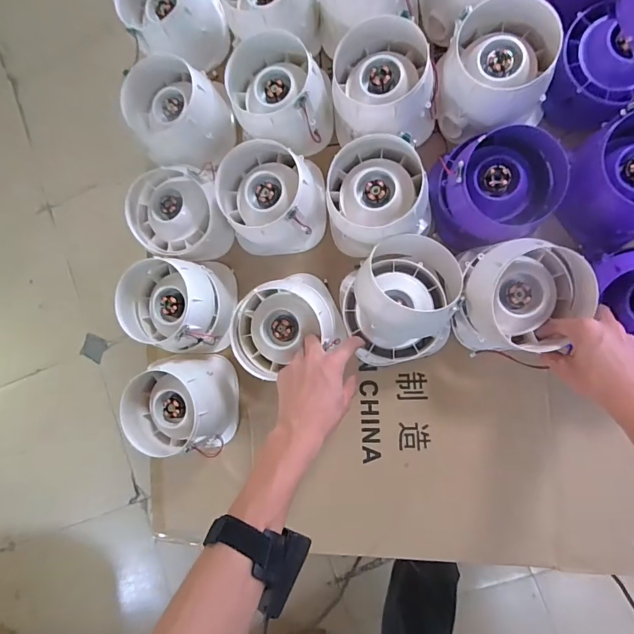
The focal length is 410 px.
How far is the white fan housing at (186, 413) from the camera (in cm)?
57.3
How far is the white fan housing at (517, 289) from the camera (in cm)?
47.3
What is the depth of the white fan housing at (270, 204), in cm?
55.7
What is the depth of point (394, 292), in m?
0.458
